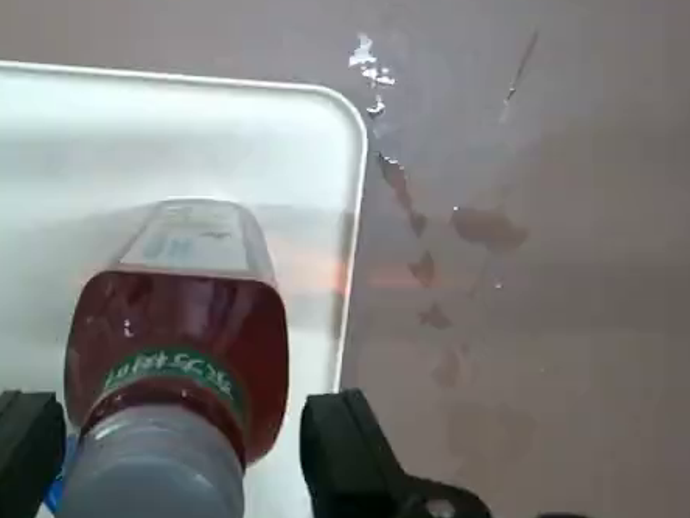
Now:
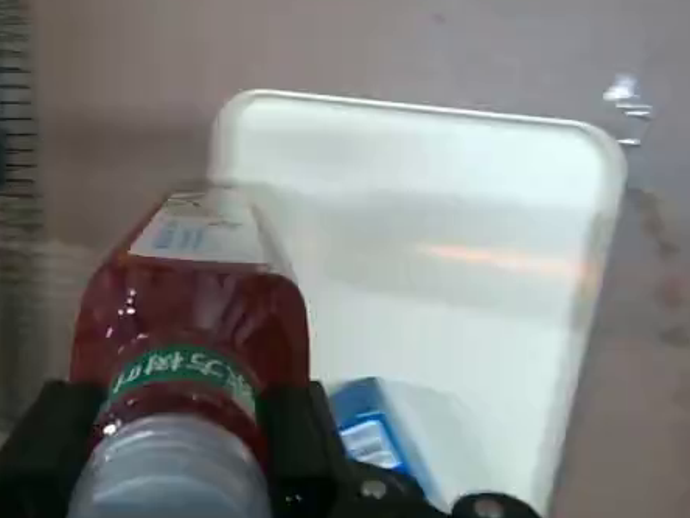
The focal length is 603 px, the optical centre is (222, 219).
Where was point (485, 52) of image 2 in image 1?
[219, 9]
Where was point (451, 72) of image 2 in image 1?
[183, 33]
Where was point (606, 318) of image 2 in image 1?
[368, 302]
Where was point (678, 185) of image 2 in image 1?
[424, 154]
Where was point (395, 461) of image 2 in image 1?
hidden
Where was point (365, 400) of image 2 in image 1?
hidden
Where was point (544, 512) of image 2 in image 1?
out of view
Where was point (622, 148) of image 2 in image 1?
[368, 116]
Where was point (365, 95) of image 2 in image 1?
[88, 63]
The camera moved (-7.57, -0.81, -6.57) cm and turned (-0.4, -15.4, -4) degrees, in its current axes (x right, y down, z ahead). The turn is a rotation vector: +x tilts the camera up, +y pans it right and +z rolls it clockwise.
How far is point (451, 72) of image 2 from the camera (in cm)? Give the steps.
In image 1: (183, 33)
Lens distortion: small
Without the rotation = (183, 33) rotated by (0.4, 15.4, 4) degrees = (361, 28)
Disparity in x = 361 - 451 = -90 px
Pixels from centre = 361 - 222 = 139 px
Depth = (focal length * move right - pixels from centre * move ahead) / disparity = (603 * (-7.57) - 139 * (-6.57)) / (-90) = (-4564.71 - (-913.23)) / (-90) = -3651.48 / (-90) = 40.6 cm
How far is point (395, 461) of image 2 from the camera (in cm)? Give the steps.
In image 1: hidden, so can't triangulate
Depth by eye: about 39.0 cm
